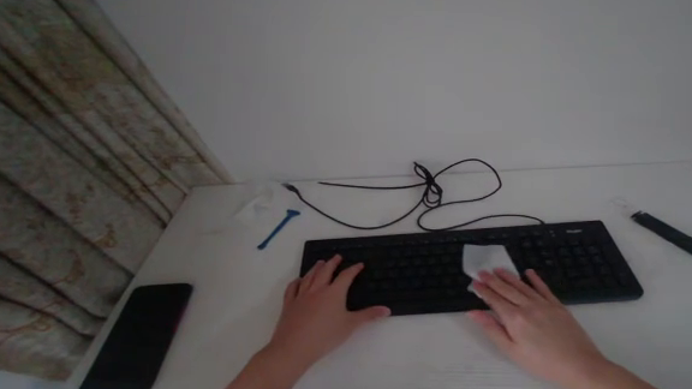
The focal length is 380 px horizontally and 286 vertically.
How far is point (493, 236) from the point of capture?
48.7 centimetres

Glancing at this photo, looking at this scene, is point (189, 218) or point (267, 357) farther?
point (189, 218)

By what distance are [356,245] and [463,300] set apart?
171 mm

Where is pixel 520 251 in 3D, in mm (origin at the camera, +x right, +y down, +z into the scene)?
(228, 98, 456)

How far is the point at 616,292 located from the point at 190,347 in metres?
0.511

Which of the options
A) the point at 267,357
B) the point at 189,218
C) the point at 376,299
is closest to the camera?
the point at 267,357

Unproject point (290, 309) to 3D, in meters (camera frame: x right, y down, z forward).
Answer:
(-0.057, 0.168, 0.425)

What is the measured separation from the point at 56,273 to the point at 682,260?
28.41 inches

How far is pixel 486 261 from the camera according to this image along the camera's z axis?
17.64 inches

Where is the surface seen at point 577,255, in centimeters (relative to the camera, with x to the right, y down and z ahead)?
(29.7, 10.4, 43.8)

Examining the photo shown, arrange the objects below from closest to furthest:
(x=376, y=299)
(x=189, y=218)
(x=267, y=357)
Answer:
(x=267, y=357) < (x=376, y=299) < (x=189, y=218)

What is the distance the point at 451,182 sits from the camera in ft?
1.910

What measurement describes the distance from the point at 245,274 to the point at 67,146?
0.936 feet

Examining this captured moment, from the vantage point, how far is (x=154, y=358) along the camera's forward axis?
0.474m

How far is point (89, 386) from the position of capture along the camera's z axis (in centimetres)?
45.9

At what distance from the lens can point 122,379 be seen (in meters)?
0.460

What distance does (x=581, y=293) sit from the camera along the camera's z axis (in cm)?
40.5

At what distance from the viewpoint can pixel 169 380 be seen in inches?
17.96

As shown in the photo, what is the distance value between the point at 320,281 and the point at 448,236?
0.186 metres

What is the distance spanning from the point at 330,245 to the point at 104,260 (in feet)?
0.945

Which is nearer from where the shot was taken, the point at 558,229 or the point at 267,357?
the point at 267,357

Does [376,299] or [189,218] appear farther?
[189,218]

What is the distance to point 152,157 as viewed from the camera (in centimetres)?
60.6
